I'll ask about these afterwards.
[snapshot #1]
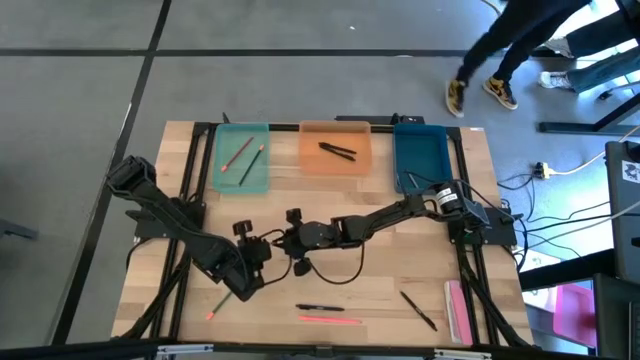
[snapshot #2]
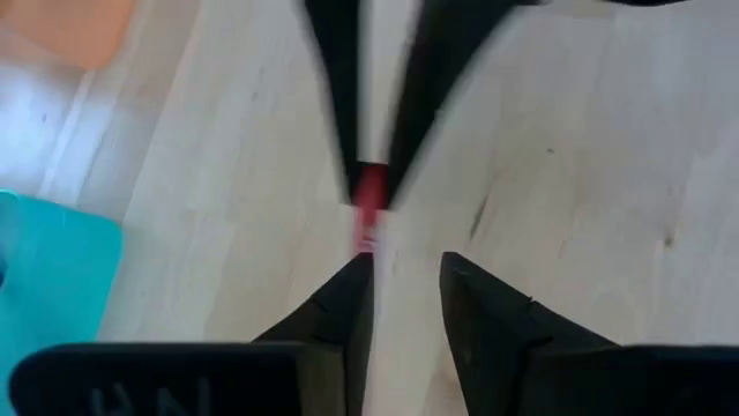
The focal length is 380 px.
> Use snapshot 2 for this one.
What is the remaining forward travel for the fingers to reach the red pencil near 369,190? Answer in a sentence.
The forward distance from the fingertips along the approach axis to the red pencil near 369,190 is 0.8 inches.
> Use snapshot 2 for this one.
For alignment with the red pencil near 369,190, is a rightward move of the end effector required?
nope
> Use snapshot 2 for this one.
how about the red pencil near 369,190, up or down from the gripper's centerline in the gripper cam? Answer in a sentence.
In the camera picture, the jaws need to travel toward the red pencil near 369,190 by going up.
